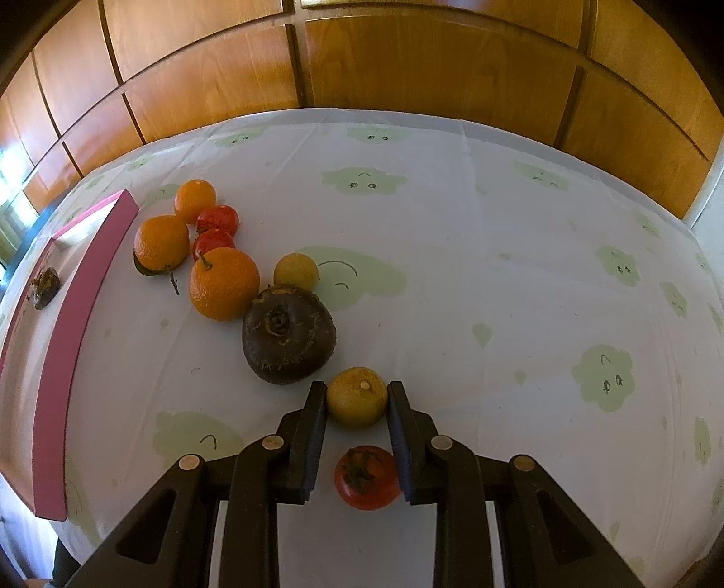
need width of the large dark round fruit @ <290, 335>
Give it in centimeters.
4.2 centimeters.
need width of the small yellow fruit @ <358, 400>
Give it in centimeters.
2.5 centimeters.
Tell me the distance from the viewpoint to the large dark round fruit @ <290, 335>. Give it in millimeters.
115 millimeters.
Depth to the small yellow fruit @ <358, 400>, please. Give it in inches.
4.2 inches.
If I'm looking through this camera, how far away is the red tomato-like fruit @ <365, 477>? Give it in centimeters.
9.1 centimeters.
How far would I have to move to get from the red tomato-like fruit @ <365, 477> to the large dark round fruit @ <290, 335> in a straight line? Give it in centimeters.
6.5 centimeters.
